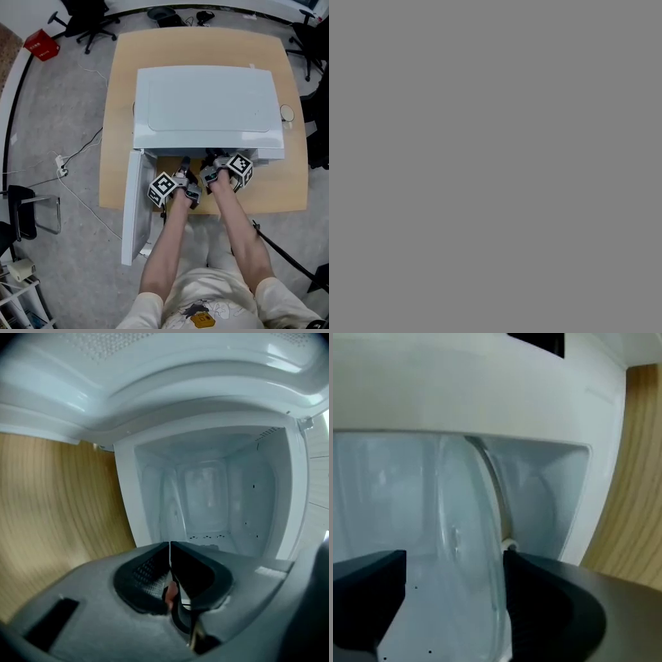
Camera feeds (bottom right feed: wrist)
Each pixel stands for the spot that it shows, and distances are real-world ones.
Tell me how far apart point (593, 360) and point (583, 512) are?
0.201ft

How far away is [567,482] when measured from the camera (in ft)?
0.294

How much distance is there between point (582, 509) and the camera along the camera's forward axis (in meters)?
0.075

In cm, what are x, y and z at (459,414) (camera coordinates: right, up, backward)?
(-0.8, 1.8, -3.4)

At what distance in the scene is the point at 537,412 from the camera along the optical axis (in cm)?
4.4

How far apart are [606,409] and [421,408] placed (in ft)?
0.234

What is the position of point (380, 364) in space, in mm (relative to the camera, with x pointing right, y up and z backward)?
(-21, 26, -22)

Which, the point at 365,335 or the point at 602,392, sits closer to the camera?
the point at 365,335

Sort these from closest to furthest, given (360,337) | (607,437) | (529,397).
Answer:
1. (360,337)
2. (529,397)
3. (607,437)

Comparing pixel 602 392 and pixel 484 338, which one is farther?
pixel 602 392

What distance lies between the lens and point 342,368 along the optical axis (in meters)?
0.018

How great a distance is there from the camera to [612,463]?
7.7 centimetres

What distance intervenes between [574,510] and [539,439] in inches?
1.57

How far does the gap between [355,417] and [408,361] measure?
1.6 cm

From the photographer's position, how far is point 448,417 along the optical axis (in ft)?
0.108

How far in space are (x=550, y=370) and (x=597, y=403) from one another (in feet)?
0.092

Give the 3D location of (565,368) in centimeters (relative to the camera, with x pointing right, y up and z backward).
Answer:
(2.3, 3.8, -4.4)

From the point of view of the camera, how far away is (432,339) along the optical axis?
0.024 meters

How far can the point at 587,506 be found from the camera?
0.252 ft

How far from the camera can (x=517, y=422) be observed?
0.136 ft

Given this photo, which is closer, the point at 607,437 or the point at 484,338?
the point at 484,338

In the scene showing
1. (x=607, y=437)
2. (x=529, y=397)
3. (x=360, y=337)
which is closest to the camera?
(x=360, y=337)
